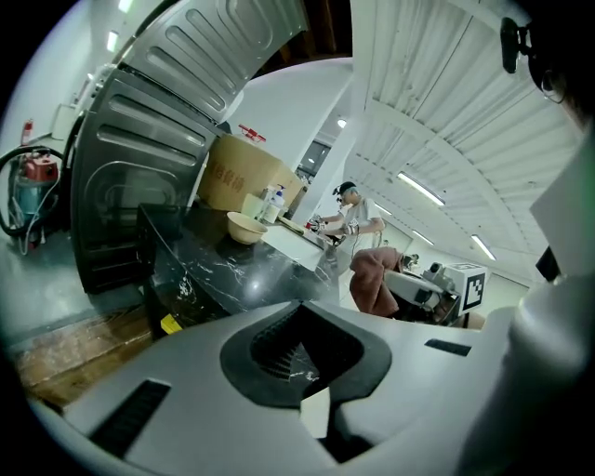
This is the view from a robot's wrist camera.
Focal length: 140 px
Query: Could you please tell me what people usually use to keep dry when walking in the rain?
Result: An umbrella or raincoat
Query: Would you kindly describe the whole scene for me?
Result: This is a wide, fisheye view of an indoor workspace with a dark, marble-patterned counter holding a bowl, some bottles and a large box. A person wearing headgear stands beyond the counter, and a red and blue-grey machine with a hose sits on the floor at the left. Pale robot parts fill the foreground.
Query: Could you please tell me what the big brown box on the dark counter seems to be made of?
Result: Cardboard
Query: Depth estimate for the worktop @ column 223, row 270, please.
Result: 8.8 inches
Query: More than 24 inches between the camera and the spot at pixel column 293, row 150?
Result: yes
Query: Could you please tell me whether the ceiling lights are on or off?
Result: The ceiling lights are on.
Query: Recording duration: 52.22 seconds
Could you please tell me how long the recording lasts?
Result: The recording lasts 52.22 seconds.
